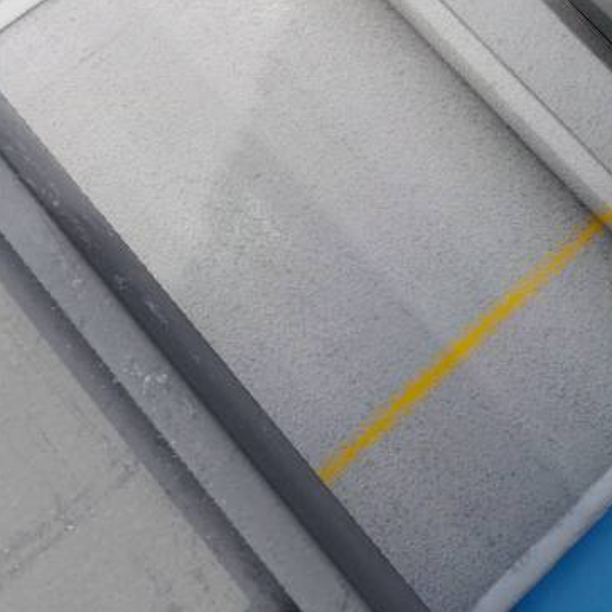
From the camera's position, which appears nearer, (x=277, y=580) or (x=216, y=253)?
(x=277, y=580)

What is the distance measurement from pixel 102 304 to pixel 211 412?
0.18 m

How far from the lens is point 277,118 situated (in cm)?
287

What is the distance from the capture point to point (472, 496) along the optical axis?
8.89 feet

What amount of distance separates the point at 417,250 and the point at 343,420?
3.11 ft

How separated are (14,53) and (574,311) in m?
3.33

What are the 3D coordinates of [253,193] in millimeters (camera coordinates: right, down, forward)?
(-272, -613, 2846)

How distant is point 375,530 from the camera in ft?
8.90

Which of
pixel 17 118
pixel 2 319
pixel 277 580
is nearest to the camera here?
pixel 277 580

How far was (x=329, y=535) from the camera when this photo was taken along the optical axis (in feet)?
2.37

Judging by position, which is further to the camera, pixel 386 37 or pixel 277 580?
pixel 386 37

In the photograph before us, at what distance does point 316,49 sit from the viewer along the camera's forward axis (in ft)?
9.50

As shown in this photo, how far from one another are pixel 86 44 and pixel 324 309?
77.7 inches

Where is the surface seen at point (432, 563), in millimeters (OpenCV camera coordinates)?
(615, 1218, 2694)

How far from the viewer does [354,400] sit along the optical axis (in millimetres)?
2757

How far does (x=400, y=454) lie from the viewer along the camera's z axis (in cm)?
273

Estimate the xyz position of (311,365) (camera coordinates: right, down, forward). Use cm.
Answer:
(3, 28, 277)

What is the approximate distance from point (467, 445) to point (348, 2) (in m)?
2.49

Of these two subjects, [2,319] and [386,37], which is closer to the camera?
[2,319]

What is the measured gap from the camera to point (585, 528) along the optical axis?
106 inches

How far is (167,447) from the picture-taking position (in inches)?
27.9

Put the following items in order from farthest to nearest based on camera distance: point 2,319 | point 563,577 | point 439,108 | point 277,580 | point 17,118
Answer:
1. point 439,108
2. point 563,577
3. point 17,118
4. point 2,319
5. point 277,580

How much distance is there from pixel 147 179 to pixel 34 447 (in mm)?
2373
